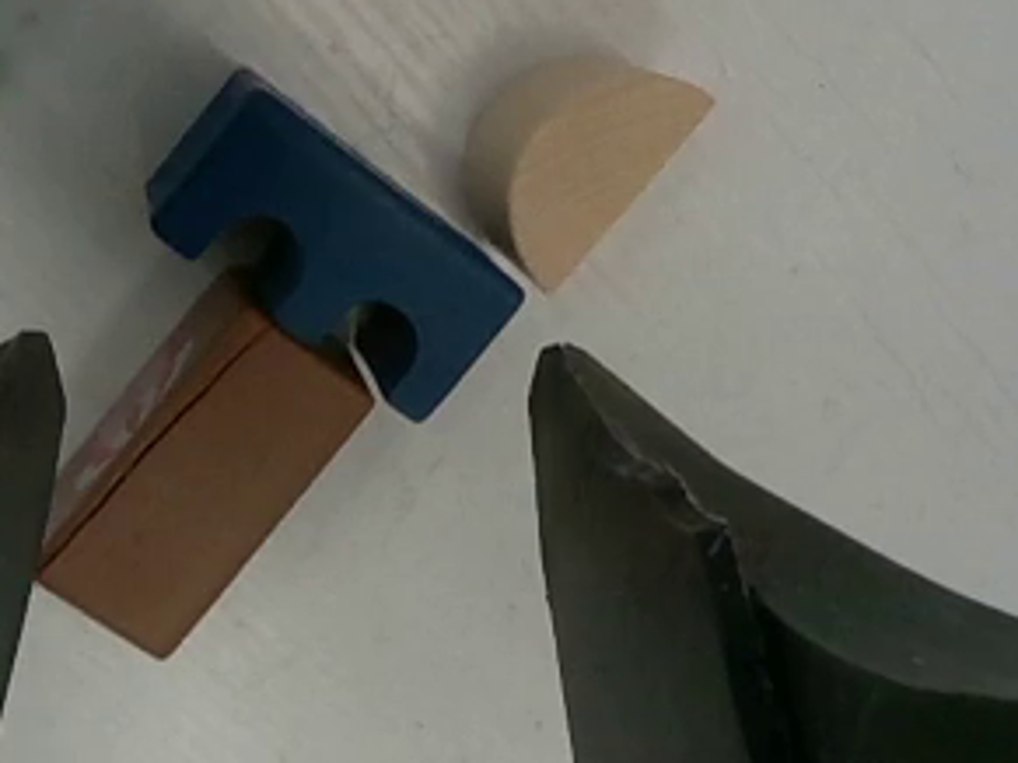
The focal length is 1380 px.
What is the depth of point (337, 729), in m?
0.281
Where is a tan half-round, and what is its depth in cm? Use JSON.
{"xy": [589, 166], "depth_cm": 23.1}
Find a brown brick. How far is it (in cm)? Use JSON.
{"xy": [204, 477], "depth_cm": 23.2}
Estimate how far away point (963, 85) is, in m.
0.273
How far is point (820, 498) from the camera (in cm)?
28.9
